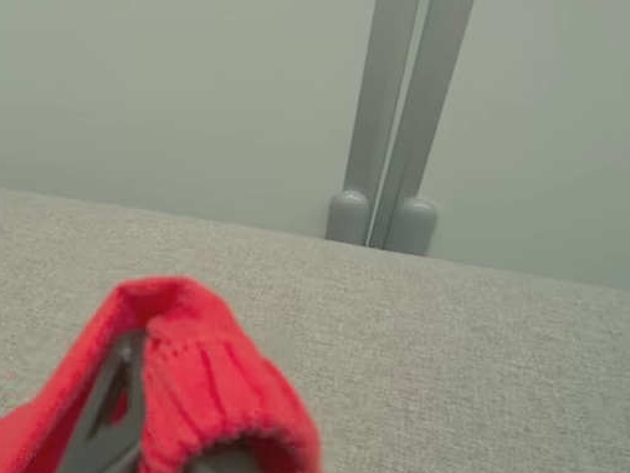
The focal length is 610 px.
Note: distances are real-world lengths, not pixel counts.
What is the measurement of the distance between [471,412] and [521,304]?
9.6cm

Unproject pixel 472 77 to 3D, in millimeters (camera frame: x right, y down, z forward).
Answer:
(131, -136, 611)

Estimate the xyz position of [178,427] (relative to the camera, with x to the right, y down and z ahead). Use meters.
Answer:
(-0.017, 0.024, 0.076)

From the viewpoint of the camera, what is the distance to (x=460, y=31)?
0.59 meters

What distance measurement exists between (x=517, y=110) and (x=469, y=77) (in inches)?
2.04

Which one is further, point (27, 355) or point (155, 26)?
point (155, 26)

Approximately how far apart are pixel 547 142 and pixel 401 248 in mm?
160

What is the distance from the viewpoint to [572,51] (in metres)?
0.59

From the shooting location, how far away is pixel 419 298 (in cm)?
36.2

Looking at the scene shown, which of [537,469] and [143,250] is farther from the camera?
[143,250]

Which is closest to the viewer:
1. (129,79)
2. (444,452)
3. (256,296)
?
(444,452)

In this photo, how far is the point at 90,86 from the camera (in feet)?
2.13

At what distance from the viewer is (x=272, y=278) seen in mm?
356

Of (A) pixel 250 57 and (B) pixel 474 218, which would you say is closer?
(A) pixel 250 57

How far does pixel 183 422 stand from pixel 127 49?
2.007 ft

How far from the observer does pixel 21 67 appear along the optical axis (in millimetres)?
644

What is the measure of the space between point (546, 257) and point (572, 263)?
0.02 meters

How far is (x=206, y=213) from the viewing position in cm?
72.2

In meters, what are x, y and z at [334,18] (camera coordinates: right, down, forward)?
(0.014, -0.193, 0.593)

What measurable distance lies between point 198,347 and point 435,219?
2.017 feet

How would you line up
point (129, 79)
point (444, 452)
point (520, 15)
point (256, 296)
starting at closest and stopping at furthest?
point (444, 452) → point (256, 296) → point (520, 15) → point (129, 79)

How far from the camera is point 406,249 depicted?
2.290 feet

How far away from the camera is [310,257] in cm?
39.0
